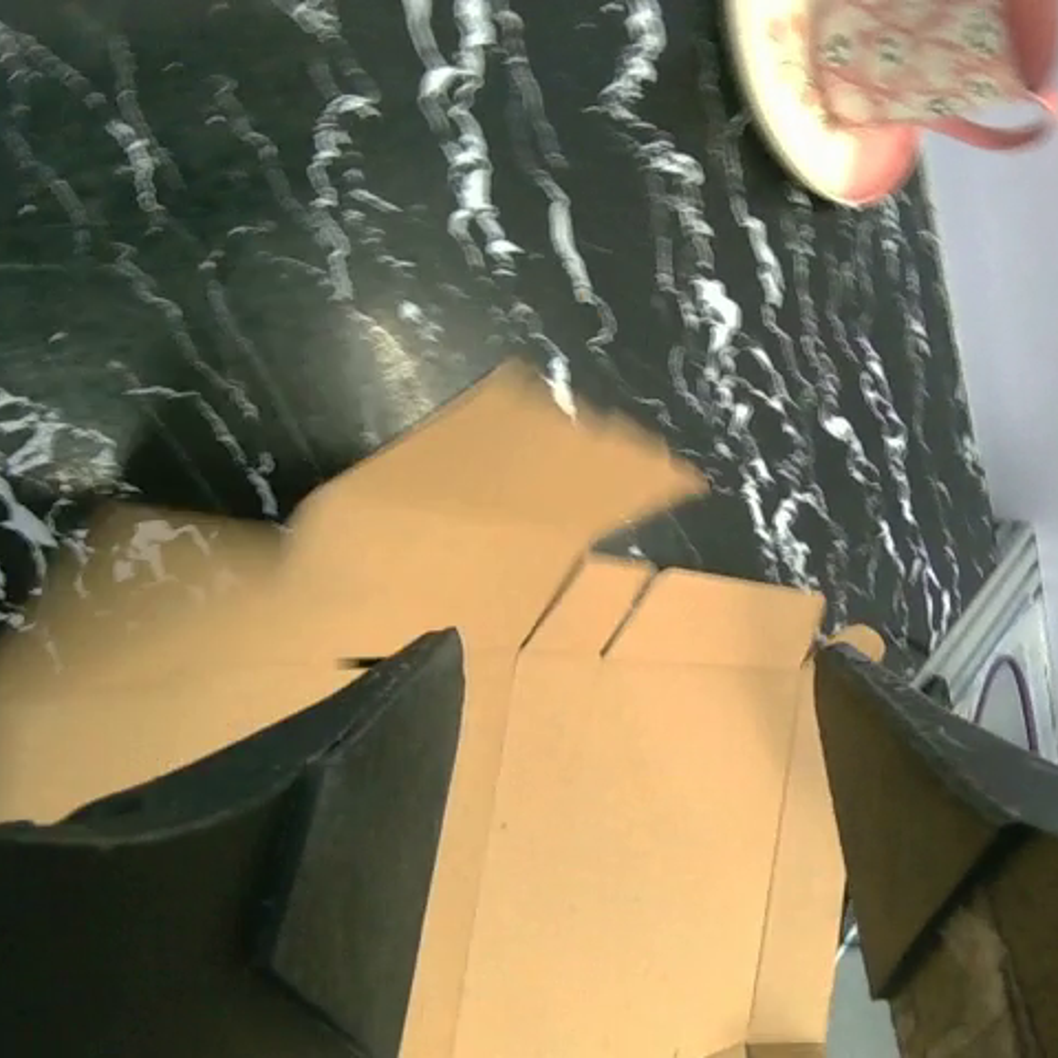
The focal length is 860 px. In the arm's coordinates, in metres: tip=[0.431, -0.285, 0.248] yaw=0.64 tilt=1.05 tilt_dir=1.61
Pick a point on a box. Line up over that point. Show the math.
Box: pixel (638, 887)
Spot straight below the gripper: (203, 555)
Gap right in the image ≈ 0.225 m
Gap up in the image ≈ -0.199 m
Image right, in the arm's axes = (cos(yaw), sin(yaw)) = (cos(0.64), sin(0.64)) = (0.802, 0.597)
Image up, in the arm's axes = (-sin(yaw), cos(yaw)) = (-0.597, 0.802)
Move = gap right × image right + gap up × image up = 0.225 × (0.802, 0.597) + (-0.199) × (-0.597, 0.802) = (0.299, -0.025) m
New position = tip + move = (0.431, -0.285) + (0.299, -0.025) = (0.730, -0.310) m
Distance to move = √(0.299² + (-0.025)²) = 0.300 m
Already lined up (within 0.02 m)? 0.300 ≥ 0.02, so no
